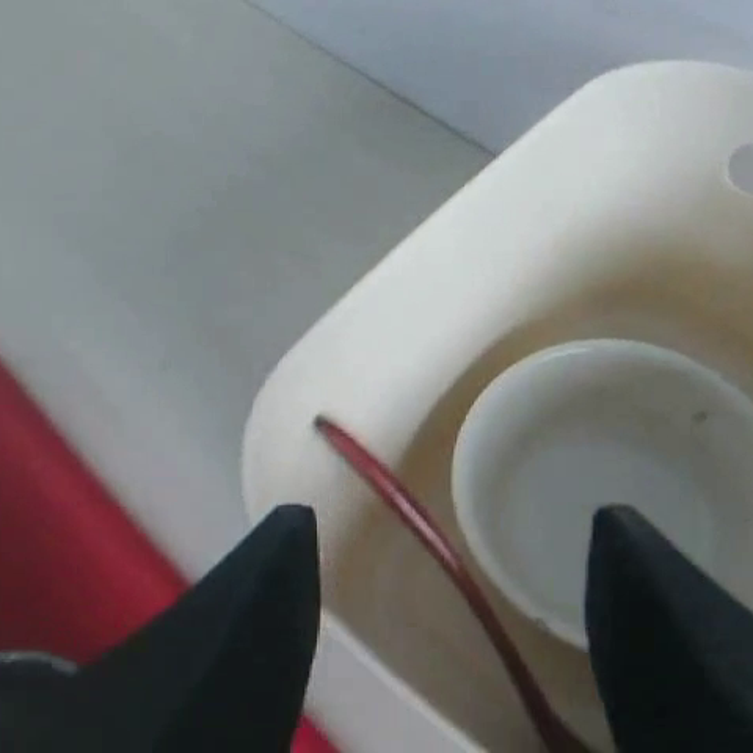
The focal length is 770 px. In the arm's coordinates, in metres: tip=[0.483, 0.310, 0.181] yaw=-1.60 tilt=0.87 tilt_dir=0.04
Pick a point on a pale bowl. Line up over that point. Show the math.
Pale bowl: pixel (625, 480)
Going straight down, the gripper lands at: (482, 690)
Error right in the image ≈ 0.063 m
Error up in the image ≈ 0.086 m
Image right, in the arm's axes = (cos(yaw), sin(yaw)) = (cos(-1.60), sin(-1.60)) = (-0.029, -1.000)
Image up, in the arm's axes = (-sin(yaw), cos(yaw)) = (1.000, -0.029)
Move = error right · image right + error up · image up = 0.063 · (-0.029, -1.000) + 0.086 · (1.000, -0.029) = (0.084, -0.065) m
New position = tip + move = (0.483, 0.310) + (0.084, -0.065) = (0.567, 0.245) m
Distance to move = √(0.084² + (-0.065)²) = 0.106 m
Already lined up (within 0.02 m)? 0.106 ≥ 0.02, so no
